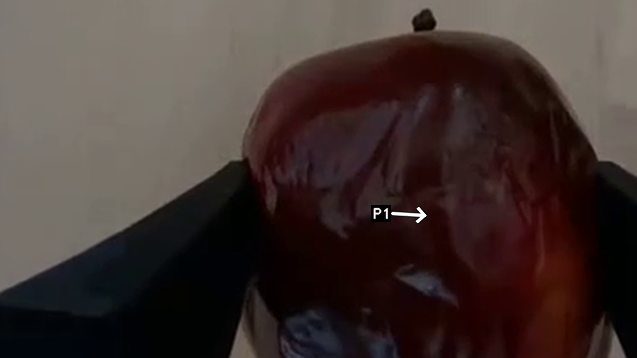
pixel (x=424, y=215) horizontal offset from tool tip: 3 mm to the left
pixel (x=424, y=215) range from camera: 84 mm
